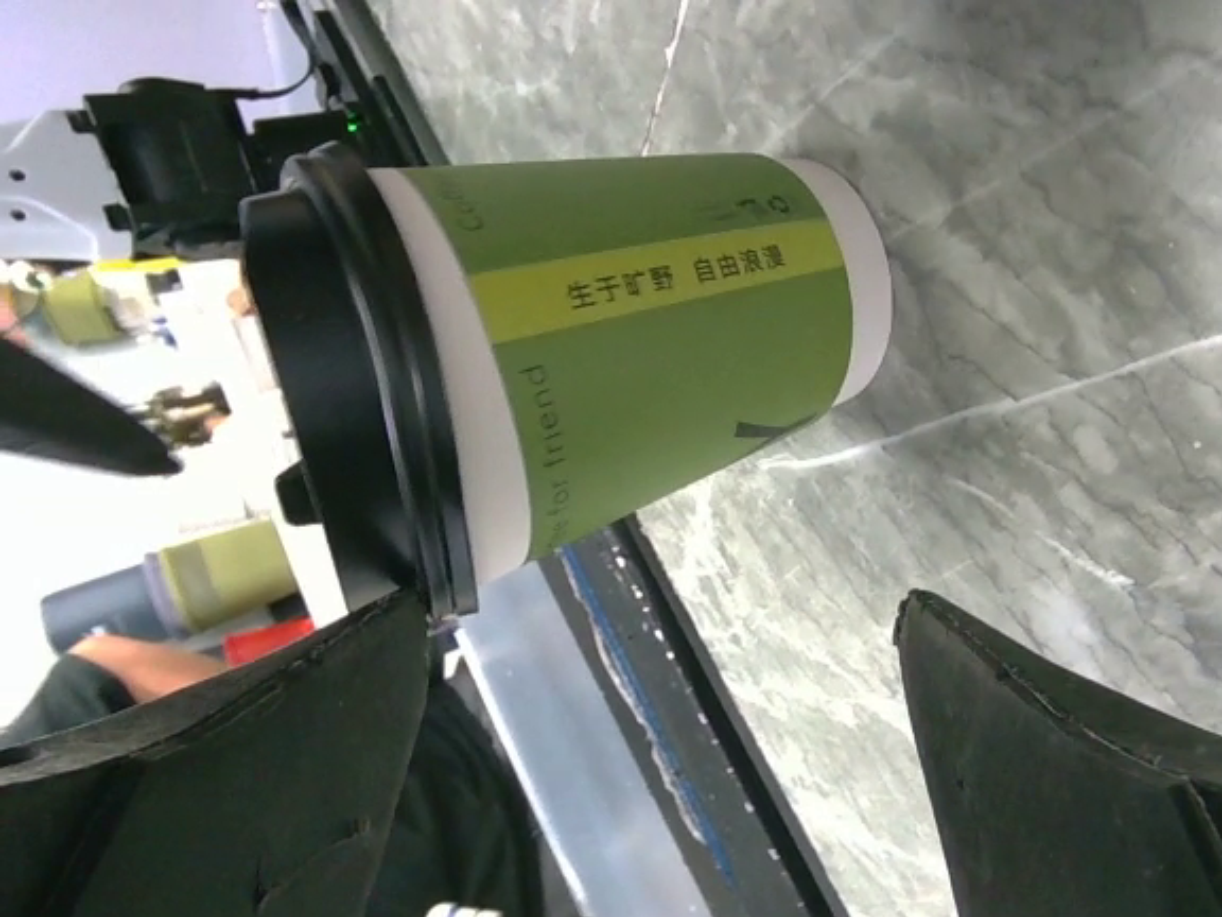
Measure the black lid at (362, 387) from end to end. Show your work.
True size ≈ 7.4 cm
Opposite edges: (297, 158), (421, 593)
Size in the image = sqrt((421 - 297)^2 + (593 - 158)^2) = 452 px
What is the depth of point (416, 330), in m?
0.125
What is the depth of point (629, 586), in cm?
39.1
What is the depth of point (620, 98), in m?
0.256
